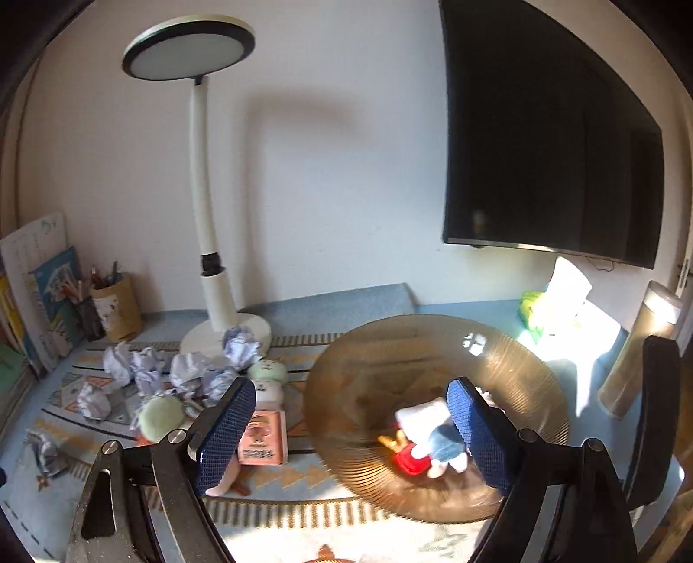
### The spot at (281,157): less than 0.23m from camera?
no

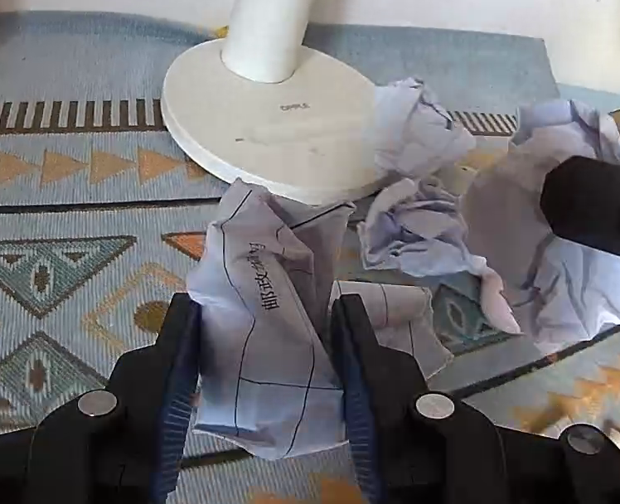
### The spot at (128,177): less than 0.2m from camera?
no

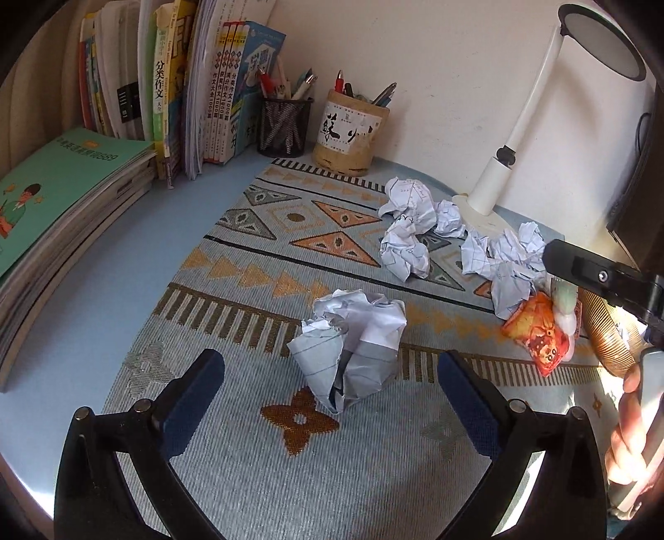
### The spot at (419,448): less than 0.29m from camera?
yes

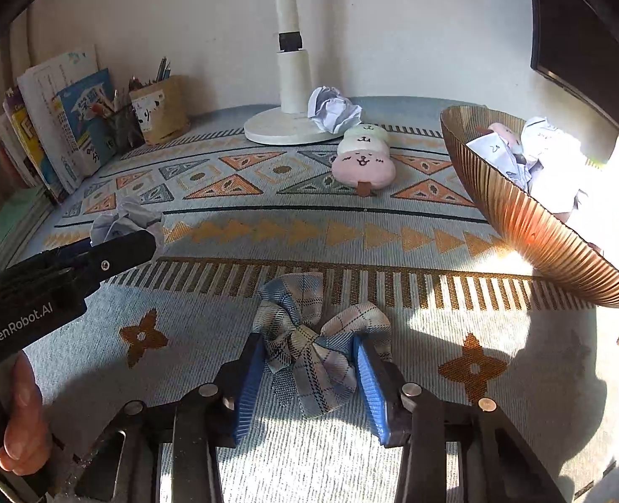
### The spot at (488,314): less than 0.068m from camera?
no

